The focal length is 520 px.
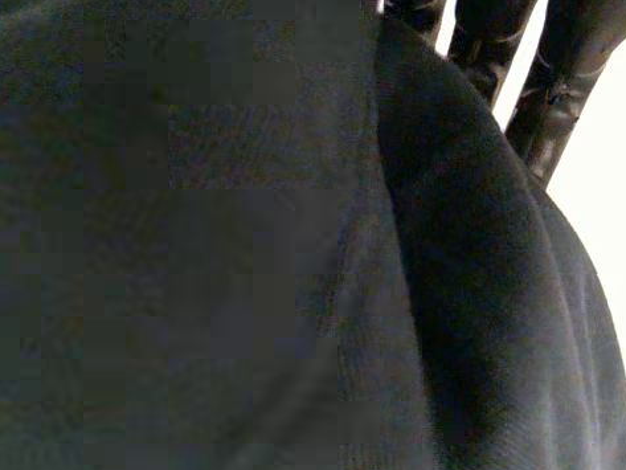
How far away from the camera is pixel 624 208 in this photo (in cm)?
54.6

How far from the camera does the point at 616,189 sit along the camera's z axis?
55.3cm

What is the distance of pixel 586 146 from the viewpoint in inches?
22.81

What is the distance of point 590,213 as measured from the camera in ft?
1.86
